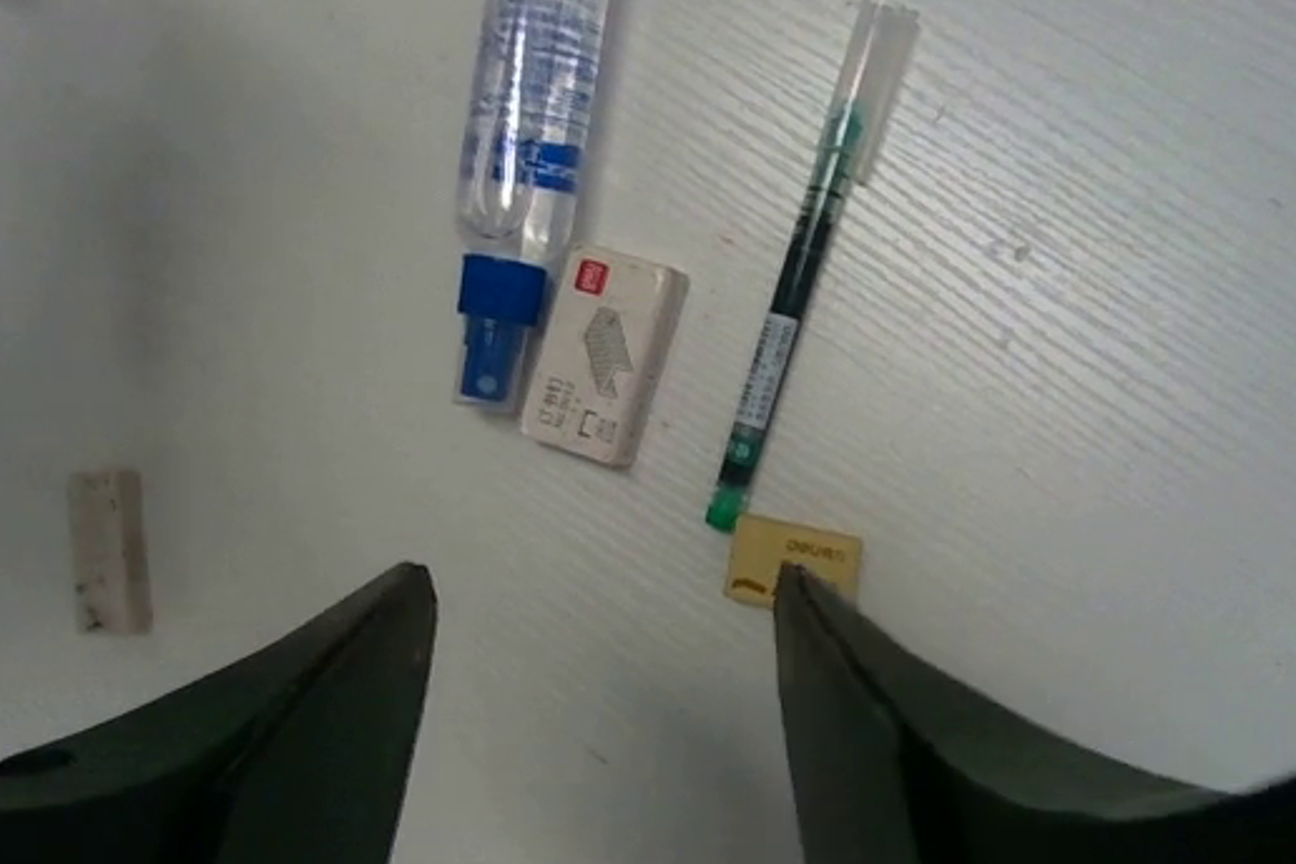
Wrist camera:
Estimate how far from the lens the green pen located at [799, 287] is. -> Roughly 10.1 inches
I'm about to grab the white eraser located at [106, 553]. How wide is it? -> Roughly 0.9 inches
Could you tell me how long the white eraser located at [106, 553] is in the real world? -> Roughly 2.0 inches
